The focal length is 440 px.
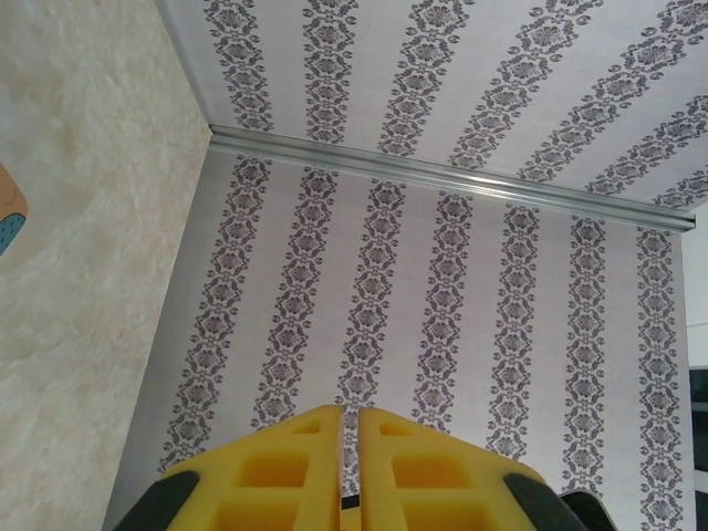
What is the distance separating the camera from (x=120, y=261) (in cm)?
54.0

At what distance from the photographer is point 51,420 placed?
0.451m

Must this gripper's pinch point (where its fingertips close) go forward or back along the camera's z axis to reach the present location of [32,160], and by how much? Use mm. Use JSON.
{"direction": "forward", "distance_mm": 269}

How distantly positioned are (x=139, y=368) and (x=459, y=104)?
2.085ft

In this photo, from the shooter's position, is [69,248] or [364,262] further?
[364,262]

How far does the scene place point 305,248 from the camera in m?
0.813

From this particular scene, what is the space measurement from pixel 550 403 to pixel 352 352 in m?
0.366

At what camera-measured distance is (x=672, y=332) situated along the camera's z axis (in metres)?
0.817

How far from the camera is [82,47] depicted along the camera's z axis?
39.8 cm

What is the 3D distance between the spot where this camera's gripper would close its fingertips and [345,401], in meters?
0.684

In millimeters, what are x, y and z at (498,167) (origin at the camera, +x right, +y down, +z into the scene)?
(286, -191, 818)

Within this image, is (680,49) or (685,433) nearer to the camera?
(680,49)

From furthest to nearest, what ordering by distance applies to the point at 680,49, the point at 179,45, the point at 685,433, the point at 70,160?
the point at 685,433 → the point at 179,45 → the point at 680,49 → the point at 70,160

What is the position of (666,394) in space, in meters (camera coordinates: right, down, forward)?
(0.586, 0.229, 0.788)

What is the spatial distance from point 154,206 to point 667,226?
0.943 meters

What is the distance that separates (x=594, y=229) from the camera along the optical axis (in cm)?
85.9

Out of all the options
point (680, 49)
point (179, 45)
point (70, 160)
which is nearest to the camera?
point (70, 160)

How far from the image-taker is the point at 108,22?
431 millimetres

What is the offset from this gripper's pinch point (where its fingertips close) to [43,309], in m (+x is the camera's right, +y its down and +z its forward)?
(-0.290, 0.004, 0.317)

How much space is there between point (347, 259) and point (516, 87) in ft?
1.287

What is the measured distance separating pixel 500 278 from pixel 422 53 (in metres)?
0.433

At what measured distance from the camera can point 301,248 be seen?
81.3cm

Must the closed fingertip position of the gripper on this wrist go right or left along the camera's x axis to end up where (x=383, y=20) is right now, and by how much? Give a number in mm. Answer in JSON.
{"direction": "right", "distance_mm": 45}

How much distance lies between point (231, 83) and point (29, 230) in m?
0.438

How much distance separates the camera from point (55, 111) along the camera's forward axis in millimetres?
380

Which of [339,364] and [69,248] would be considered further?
[339,364]

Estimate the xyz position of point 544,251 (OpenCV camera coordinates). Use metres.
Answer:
(0.385, -0.034, 0.842)
